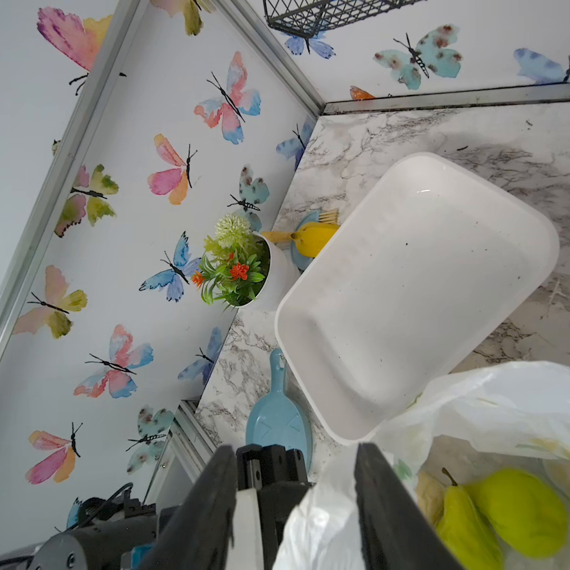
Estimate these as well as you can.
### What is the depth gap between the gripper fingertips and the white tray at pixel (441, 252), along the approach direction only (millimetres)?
About 373mm.

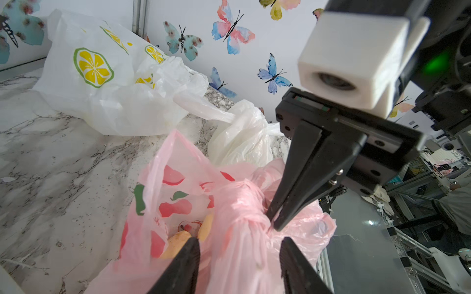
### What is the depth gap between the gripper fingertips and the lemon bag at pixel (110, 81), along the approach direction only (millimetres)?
About 267mm.

